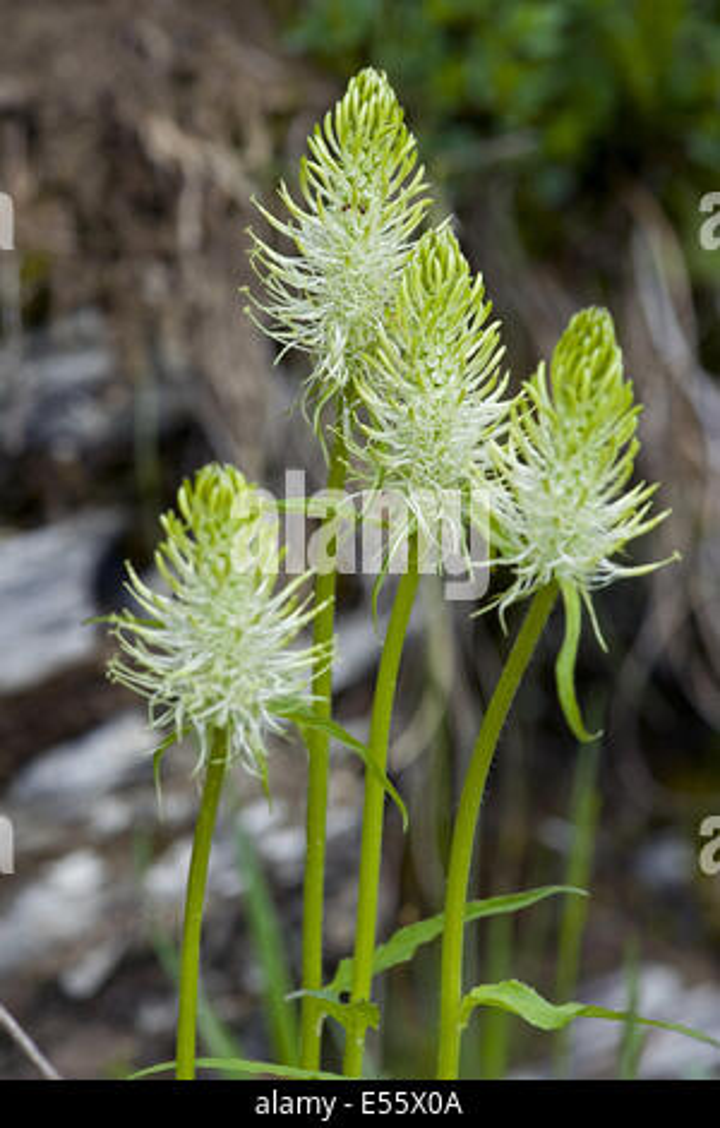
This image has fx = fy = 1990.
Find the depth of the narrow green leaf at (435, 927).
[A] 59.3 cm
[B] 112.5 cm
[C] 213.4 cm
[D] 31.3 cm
D
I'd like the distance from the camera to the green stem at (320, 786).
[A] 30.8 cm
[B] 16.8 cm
A
